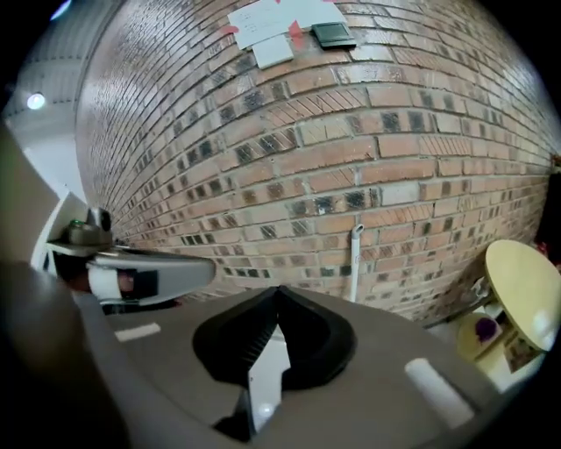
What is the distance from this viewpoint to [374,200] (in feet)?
0.976

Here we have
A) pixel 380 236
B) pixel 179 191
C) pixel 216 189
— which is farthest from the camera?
pixel 179 191

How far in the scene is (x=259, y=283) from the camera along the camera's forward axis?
54.3cm

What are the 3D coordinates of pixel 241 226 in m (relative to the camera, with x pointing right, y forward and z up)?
(-0.130, 0.433, -0.015)

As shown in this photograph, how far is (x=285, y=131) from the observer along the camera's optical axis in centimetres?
28.0

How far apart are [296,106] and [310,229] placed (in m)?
0.320

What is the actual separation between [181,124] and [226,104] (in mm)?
188

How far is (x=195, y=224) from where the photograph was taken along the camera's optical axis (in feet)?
1.586

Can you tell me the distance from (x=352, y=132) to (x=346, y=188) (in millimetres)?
135

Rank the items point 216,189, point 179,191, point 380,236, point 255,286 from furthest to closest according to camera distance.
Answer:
point 255,286
point 179,191
point 216,189
point 380,236

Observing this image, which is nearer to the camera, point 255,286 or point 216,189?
point 216,189

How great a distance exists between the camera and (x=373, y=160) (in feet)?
0.850

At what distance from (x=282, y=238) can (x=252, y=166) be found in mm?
233

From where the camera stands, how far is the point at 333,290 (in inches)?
18.19

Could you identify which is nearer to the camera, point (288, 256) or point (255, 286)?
point (288, 256)

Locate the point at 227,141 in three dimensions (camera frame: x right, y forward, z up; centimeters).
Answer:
(-14.5, 31.9, 22.2)

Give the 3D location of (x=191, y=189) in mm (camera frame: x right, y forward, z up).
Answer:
(-317, 416, 116)

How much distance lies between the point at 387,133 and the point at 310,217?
28.7cm

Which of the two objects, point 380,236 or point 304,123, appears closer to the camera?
point 304,123

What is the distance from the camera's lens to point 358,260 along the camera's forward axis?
0.382 metres

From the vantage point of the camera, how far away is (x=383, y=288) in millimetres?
406

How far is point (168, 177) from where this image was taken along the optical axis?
417mm

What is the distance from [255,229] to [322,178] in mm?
252
